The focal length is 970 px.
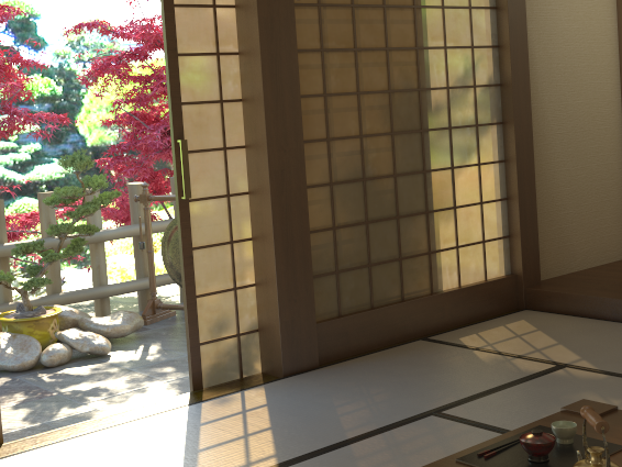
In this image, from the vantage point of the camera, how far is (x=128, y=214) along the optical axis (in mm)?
9026

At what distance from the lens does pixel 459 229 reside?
20.4 ft

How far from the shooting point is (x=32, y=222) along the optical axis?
8.01m

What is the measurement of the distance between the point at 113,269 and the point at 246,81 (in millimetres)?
6683

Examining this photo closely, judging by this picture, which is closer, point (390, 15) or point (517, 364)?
point (517, 364)

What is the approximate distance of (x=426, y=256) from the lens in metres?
6.02

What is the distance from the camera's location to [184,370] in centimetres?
587

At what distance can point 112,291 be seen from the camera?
24.7ft

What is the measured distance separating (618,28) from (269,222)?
3.55m

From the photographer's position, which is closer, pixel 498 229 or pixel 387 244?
pixel 387 244

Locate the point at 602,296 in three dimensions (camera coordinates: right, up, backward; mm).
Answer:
(1785, -379, -6108)

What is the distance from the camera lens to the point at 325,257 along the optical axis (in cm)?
548

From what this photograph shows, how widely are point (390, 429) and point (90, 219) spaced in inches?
156

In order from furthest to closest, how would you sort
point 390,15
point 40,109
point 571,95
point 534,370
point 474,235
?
point 40,109
point 571,95
point 474,235
point 390,15
point 534,370

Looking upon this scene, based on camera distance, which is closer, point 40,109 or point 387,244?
point 387,244

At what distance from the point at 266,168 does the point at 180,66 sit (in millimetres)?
691

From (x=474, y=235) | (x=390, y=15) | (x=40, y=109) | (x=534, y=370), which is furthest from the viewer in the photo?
(x=40, y=109)

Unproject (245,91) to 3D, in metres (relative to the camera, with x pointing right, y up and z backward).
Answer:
(-0.35, 0.75, -5.13)

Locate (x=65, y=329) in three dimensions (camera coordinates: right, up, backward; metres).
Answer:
(-1.72, -0.67, -6.81)

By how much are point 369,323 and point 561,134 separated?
2.17 meters

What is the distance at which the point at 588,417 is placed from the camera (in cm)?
233

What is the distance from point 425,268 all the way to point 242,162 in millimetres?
1469

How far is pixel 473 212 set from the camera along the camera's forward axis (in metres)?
6.28
